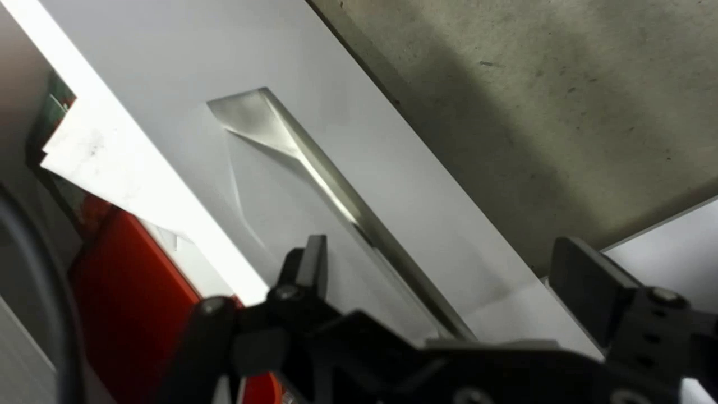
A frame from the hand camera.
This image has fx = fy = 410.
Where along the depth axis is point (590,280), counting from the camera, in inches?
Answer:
Estimated at 5.3 in.
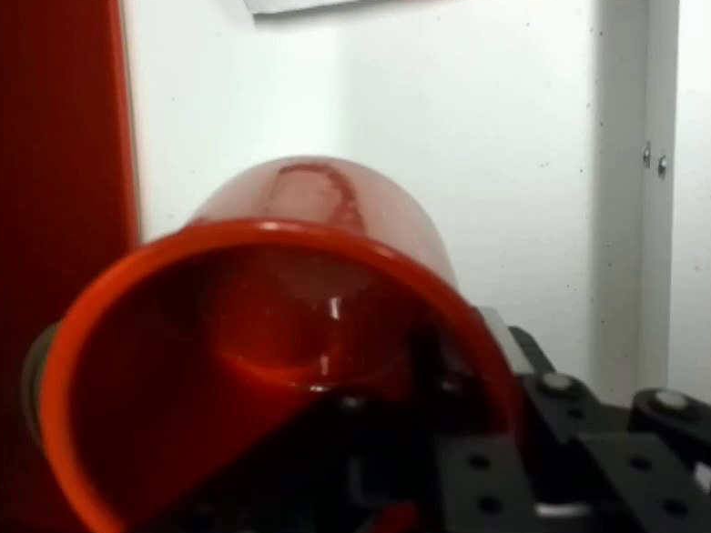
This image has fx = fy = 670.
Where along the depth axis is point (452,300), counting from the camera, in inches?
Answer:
Estimated at 4.8 in.
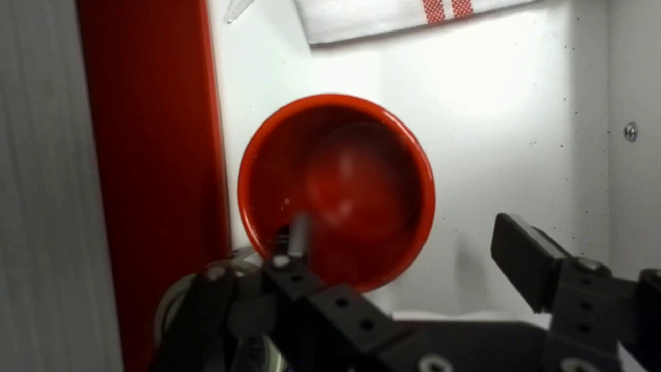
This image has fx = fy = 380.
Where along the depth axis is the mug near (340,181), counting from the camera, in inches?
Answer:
Estimated at 8.7 in.
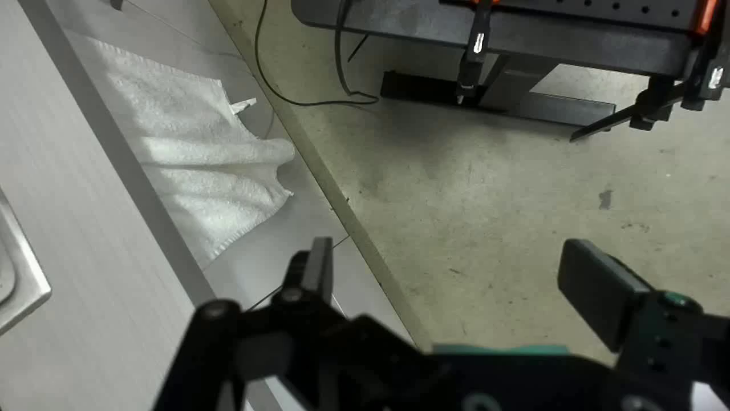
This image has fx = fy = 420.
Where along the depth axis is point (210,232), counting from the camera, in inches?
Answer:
Estimated at 21.2 in.
